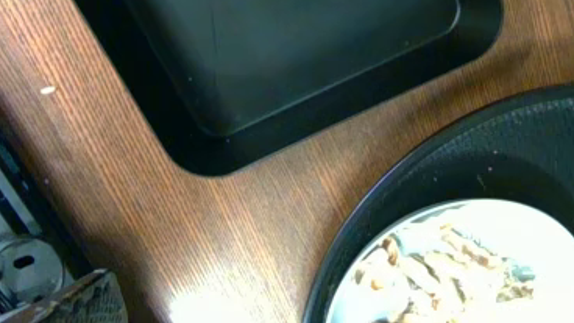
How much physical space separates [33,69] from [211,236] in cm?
13.6

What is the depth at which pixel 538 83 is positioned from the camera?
0.296 m

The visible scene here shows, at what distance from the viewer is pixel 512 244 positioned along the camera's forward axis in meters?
0.325

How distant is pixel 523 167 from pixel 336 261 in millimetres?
135

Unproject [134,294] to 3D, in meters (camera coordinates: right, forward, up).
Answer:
(-0.092, 0.342, -0.081)

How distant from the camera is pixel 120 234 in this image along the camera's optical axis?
328 mm

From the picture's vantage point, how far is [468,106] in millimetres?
302

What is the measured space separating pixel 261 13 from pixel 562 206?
0.235 metres

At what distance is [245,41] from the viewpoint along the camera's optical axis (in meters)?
0.288

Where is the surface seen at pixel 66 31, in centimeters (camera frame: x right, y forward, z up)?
(-11.6, 28.6, 7.0)

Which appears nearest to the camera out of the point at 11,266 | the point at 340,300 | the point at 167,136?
the point at 167,136

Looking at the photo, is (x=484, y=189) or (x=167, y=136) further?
(x=484, y=189)

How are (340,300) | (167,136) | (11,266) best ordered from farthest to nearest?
(340,300), (11,266), (167,136)

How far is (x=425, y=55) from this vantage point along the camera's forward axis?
28.4 cm

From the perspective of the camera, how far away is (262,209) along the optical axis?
324 mm

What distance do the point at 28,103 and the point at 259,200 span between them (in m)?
0.137

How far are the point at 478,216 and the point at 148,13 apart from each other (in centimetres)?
23.1

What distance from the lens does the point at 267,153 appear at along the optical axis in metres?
0.282

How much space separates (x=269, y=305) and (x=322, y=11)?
19.2 cm

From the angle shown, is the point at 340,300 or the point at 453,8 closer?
the point at 453,8

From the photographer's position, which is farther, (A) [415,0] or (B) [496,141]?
(B) [496,141]

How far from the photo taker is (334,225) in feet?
1.077

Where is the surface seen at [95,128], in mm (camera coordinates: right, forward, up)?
(-105, 305, 19)
